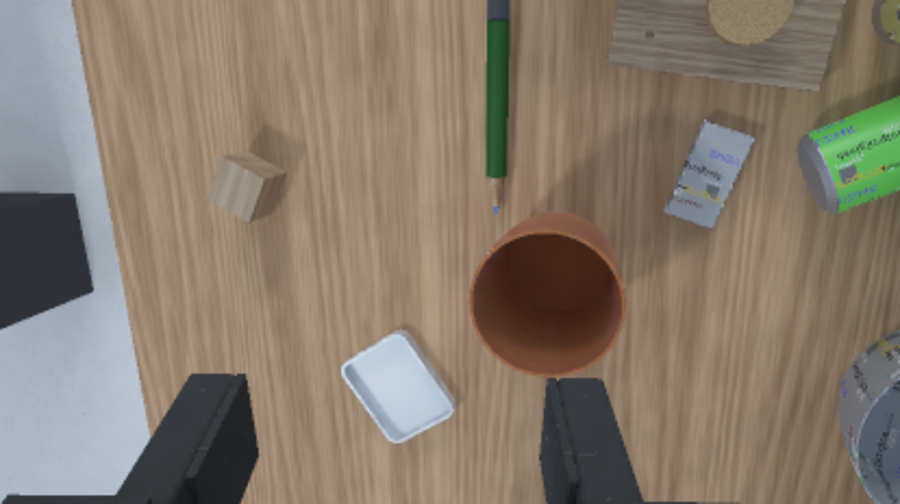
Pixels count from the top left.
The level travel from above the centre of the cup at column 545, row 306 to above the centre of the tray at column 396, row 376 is 6.7 inches.
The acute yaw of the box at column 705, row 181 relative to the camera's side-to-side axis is 72 deg.
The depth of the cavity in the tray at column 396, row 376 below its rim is 0.3 inches.
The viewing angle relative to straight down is 19 deg.
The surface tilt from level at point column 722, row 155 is 0 deg.
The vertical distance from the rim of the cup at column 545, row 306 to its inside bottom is 3.9 inches.
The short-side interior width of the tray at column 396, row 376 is 2.5 inches.
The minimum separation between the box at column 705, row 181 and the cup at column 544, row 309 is 1.7 inches.
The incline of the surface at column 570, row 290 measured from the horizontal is 0 deg.
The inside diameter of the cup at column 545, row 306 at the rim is 3.5 inches.
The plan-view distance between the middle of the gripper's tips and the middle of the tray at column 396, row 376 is 8.6 inches.
